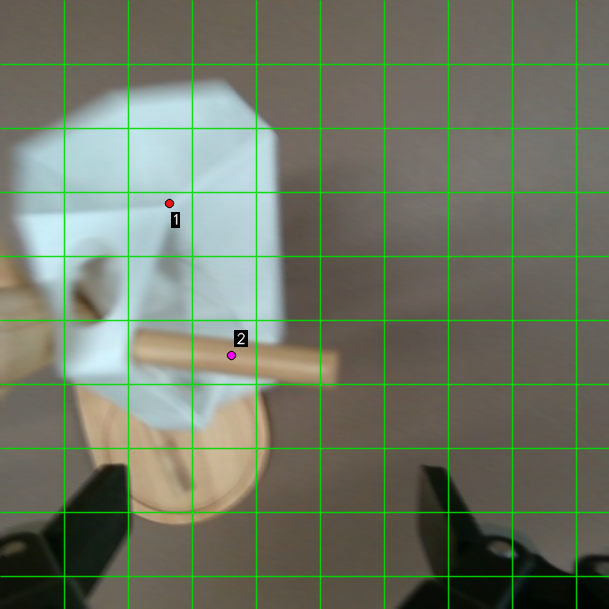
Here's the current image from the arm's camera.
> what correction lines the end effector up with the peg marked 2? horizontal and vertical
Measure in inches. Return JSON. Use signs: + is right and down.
{"right_in": -0.3, "down_in": -2.1}
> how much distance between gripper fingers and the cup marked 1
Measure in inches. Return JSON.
{"answer_in": 4.0}
